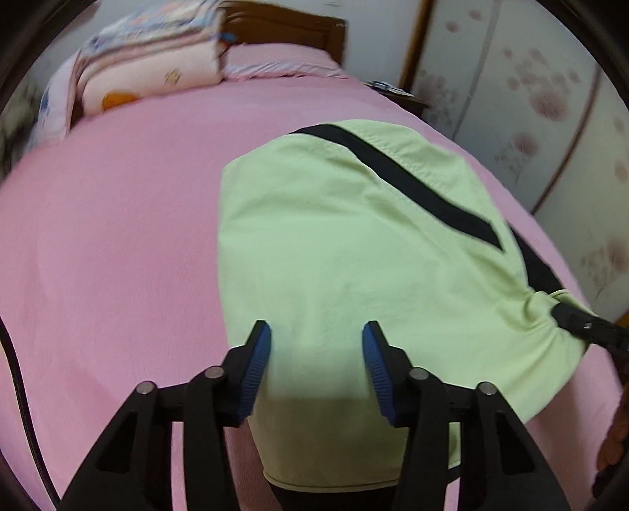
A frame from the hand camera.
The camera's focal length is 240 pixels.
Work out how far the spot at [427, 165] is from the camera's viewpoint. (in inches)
Approximately 7.4 inches.
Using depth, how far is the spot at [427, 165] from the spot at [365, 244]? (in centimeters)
Approximately 11.3 centimeters.
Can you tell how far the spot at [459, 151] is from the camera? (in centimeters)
Approximately 55.0 centimeters.
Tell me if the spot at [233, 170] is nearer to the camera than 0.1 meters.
No.
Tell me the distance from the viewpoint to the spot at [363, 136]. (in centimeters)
Approximately 18.4 centimeters.
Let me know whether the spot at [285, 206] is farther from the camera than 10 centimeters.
Yes.
